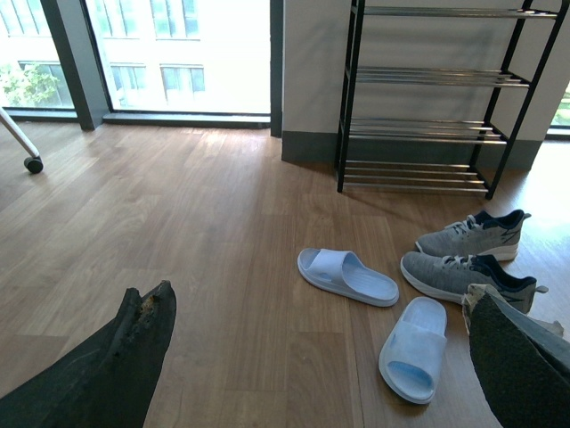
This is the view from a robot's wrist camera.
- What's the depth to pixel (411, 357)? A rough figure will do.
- around 60 centimetres
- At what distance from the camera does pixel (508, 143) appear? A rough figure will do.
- around 108 centimetres
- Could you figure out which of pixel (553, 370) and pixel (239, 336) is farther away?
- pixel (239, 336)
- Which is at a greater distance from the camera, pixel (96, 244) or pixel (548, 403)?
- pixel (96, 244)
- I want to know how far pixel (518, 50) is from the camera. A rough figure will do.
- around 103 centimetres
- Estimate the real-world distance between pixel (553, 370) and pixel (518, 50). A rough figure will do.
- around 126 centimetres
